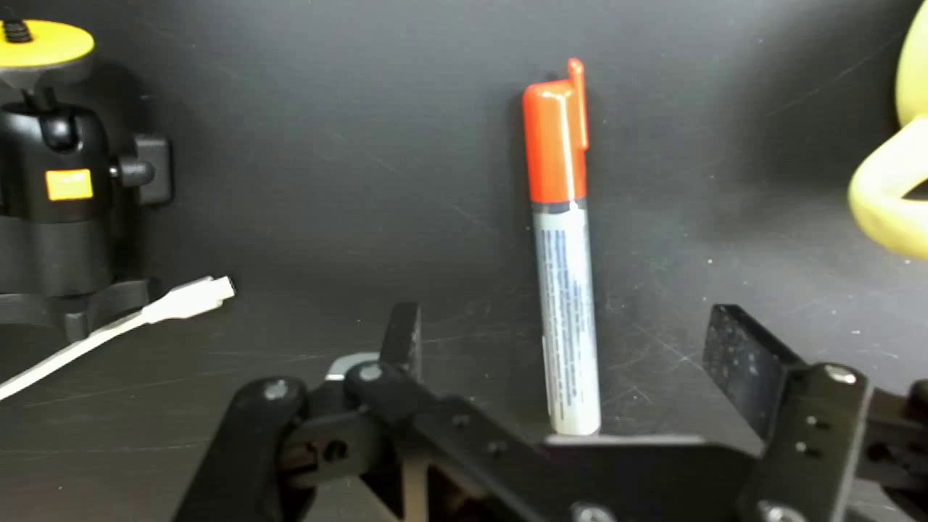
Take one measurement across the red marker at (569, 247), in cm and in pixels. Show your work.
True size ≈ 1.8 cm
Edges: (535, 250), (589, 246)
Size in pixels = √((589 - 535)² + (250 - 246)²) = 54 px
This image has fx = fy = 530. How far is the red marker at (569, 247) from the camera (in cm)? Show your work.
Distance from the camera = focal length × true size / size in pixels = 530 × 1.8 / 54 = 17.7 cm
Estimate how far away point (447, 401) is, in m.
0.10
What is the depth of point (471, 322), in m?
0.20
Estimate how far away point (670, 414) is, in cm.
20.9
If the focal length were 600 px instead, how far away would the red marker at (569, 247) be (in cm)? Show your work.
Distance from the camera = focal length × true size / size in pixels = 600 × 1.8 / 54 = 20.0 cm
